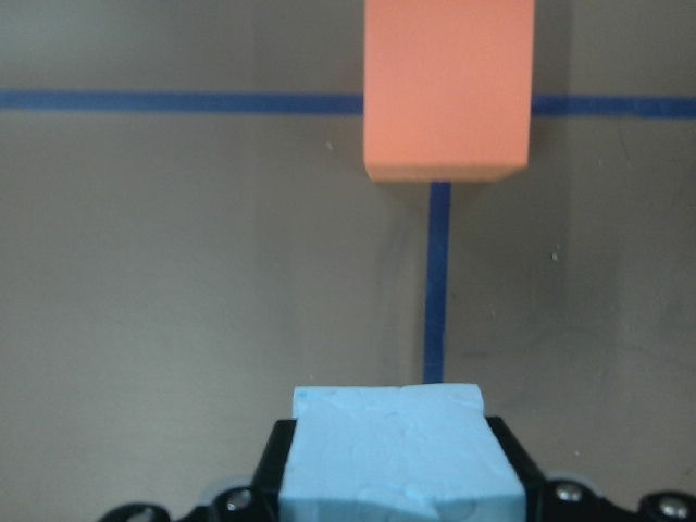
Q: From where the camera sits, does the point at (451, 175) lie nearer than the point at (430, 151)? Return JSON.
A: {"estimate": false}
Q: Between the point at (245, 78) and the point at (451, 175), how far is it, in centimeters? Round it. Return JSON.
A: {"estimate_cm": 11}
Q: Estimate how far from the lens the point at (143, 361) is. Report lengths in centimeters. Round it. Return JSON.
A: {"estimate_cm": 26}
Q: Work out how far the point at (245, 78) is from the camera's viewpoint. Report lengths in centimeters. Round it. Return JSON.
A: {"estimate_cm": 24}
Q: How far is the point at (143, 361) to the point at (89, 148), in centimeters? Round it. Return JSON.
A: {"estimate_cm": 11}
Q: Find the depth of the point at (246, 424). Report lengths in centimeters. Round it. Return JSON.
A: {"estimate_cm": 26}
Q: depth from camera for the point at (89, 148)
Report lengths in centimeters. Round it. Return JSON.
A: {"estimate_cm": 25}
Q: How far is the point at (7, 165) from me, looking through this camera, in centimeters? Round it. Return JSON.
A: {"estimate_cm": 26}
